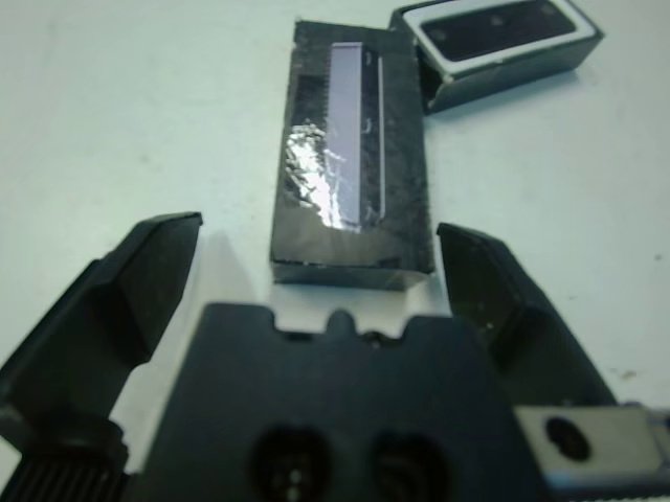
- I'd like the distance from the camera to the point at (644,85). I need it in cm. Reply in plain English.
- The depth of the point at (644,85) is 19.9 cm.
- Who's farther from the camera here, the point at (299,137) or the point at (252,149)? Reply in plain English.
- Measured from the camera, the farther of the point at (299,137) and the point at (252,149) is the point at (252,149).
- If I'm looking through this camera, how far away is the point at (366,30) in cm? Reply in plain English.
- In this image, the depth of the point at (366,30) is roughly 14.7 cm.
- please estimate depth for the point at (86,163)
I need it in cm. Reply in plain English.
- The camera sees the point at (86,163) at a depth of 14.6 cm.
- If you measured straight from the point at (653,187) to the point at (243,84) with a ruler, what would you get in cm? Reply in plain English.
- The straight-line distance between the point at (653,187) and the point at (243,84) is 24.2 cm.
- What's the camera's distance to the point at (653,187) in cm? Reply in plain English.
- Measured from the camera, the point at (653,187) is 17.2 cm away.
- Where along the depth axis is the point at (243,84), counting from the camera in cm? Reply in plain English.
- The photo places the point at (243,84) at a depth of 16.8 cm.
